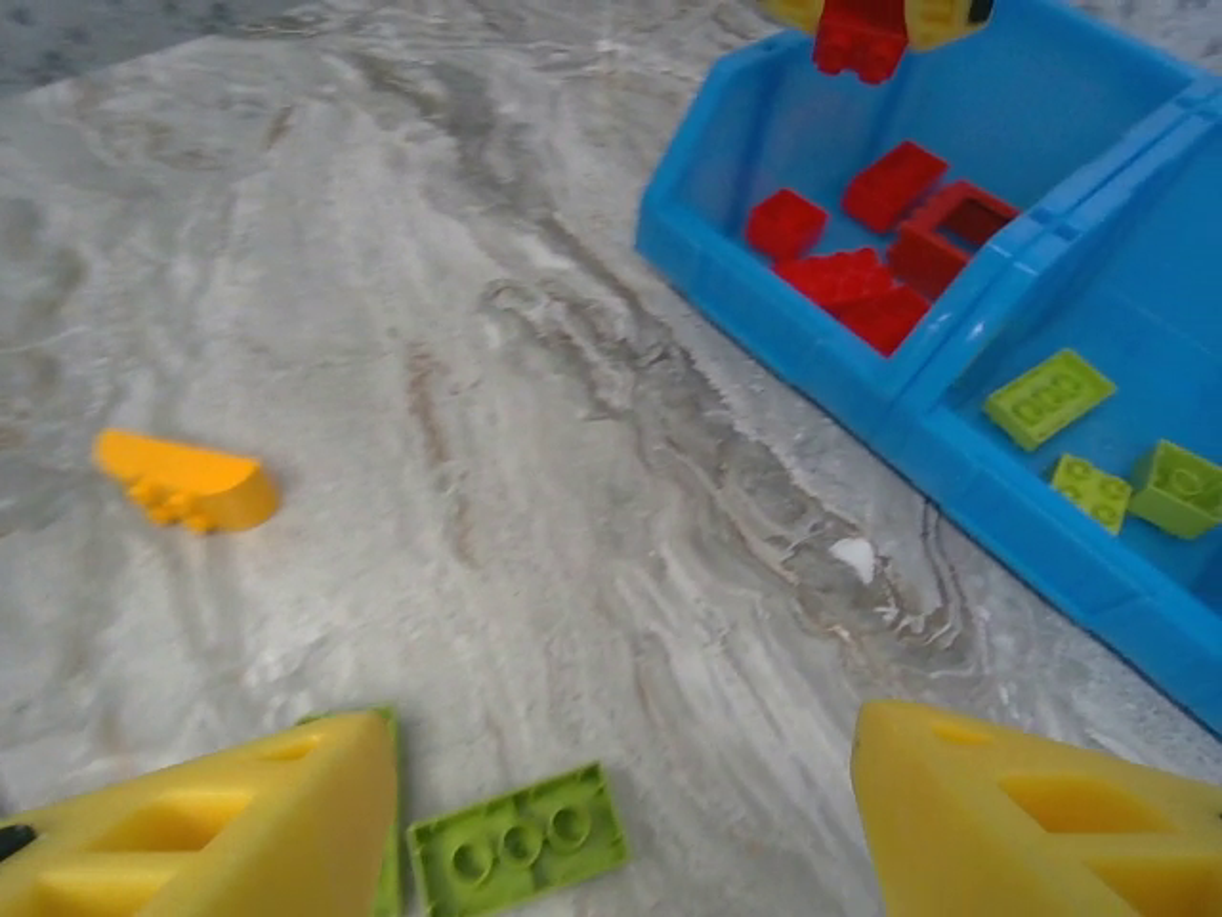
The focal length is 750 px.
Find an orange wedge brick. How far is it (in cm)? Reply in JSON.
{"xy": [184, 484], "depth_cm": 27.6}
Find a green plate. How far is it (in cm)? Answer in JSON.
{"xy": [518, 841], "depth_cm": 23.5}
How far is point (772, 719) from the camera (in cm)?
28.1
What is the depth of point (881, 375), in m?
0.303
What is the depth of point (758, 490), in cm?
33.7
